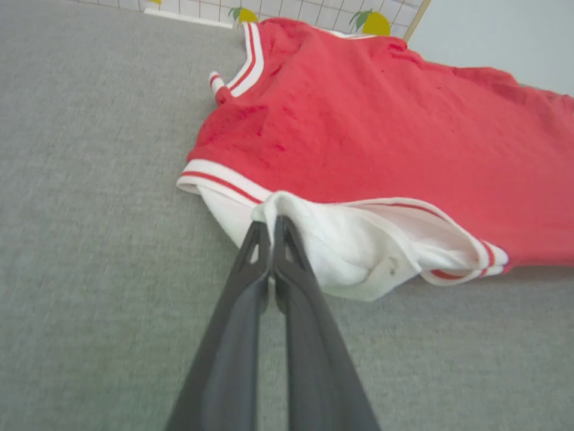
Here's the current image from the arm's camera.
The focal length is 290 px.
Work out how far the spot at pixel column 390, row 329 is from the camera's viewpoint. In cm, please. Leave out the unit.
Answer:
15.2
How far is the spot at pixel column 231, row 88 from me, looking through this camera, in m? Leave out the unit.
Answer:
0.215
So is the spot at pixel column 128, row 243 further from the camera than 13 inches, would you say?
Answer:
No
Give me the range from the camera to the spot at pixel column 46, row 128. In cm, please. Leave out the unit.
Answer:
16.4
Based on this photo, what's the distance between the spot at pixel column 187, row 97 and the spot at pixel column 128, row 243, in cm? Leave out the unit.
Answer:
12.3
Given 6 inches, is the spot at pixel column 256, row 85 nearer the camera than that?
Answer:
No
